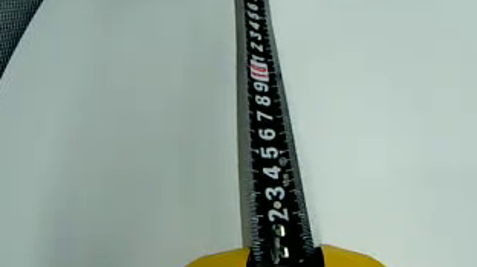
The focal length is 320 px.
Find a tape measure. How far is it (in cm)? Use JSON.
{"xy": [283, 244], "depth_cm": 11.7}
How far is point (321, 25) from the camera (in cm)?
21.5
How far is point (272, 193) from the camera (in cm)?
13.3
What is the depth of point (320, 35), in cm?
20.9
